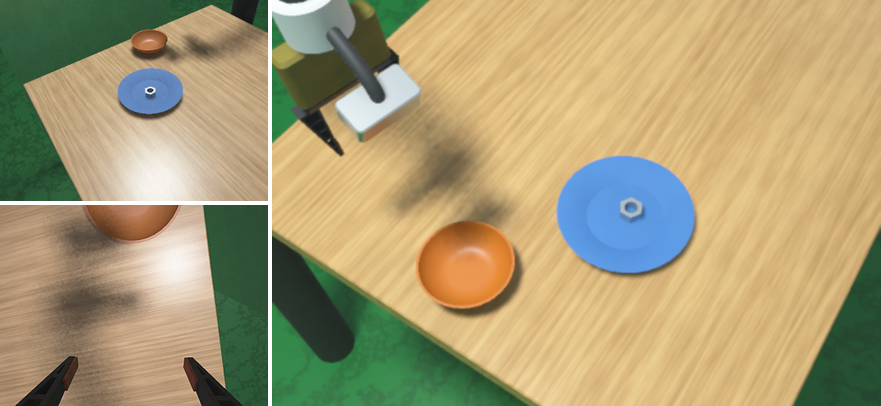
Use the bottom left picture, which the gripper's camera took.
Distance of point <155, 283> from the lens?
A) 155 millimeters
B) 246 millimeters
B
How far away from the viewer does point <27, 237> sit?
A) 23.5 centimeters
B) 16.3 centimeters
A
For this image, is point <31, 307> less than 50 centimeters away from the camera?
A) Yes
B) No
A
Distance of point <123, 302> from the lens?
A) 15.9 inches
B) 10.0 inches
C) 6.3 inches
B
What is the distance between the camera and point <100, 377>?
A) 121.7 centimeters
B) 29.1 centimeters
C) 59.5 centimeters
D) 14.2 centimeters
B
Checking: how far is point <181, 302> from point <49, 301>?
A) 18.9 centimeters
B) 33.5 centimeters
A
